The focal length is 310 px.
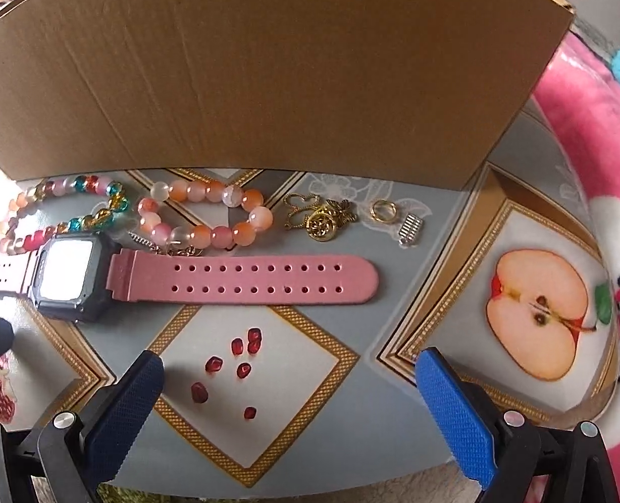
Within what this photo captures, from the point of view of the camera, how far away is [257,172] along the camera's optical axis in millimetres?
147

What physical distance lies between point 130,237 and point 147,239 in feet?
0.034

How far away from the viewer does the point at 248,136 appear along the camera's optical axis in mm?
125

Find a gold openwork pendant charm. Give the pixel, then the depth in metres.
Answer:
(320,219), 0.135 metres

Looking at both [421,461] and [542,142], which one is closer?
[421,461]

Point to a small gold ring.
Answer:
[383, 211]

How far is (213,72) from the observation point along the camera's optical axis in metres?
0.093

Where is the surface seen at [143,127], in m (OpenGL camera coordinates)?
(-0.073, 0.057, -0.116)

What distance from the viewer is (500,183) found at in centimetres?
15.0

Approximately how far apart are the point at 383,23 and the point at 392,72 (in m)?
0.020

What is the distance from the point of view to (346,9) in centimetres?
7.0

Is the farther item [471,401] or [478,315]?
[478,315]

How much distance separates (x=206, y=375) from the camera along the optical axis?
0.105 metres

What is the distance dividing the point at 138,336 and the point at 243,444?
6.1cm

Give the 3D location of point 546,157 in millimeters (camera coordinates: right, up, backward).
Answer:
(162, 66, -159)

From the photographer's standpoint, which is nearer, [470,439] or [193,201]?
[470,439]

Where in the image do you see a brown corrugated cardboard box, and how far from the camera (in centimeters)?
(256,63), 9.0 centimeters

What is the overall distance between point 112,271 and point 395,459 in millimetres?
136

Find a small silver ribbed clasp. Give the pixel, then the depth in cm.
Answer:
[410, 232], 13.6 cm

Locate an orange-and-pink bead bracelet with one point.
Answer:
[206,219]

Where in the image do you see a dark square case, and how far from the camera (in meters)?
(99, 280), 0.105 meters

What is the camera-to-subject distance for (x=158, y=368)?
0.099 m

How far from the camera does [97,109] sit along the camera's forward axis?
0.332ft
